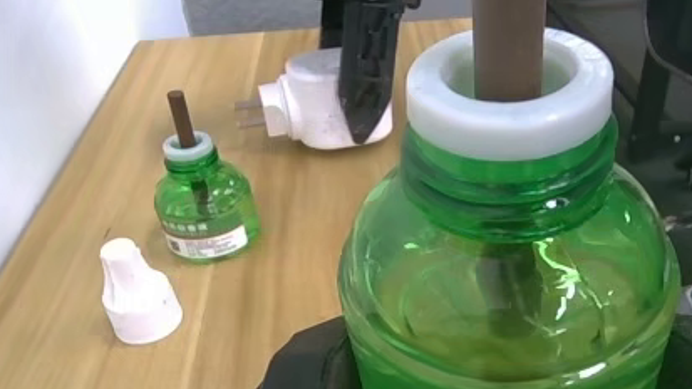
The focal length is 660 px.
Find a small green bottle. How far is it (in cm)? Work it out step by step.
Location: (205, 207)
Endpoints: (169, 98), (222, 257)
Apparent size = sqrt((222 - 169)^2 + (257 - 98)^2) = 168 px
Real size: about 7.1 cm
Depth = focal length * real size / apparent size = 660 * 7.1 / 168 = 27.9 cm
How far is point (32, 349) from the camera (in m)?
0.264
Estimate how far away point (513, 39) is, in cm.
6.3
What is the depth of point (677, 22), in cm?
93.1
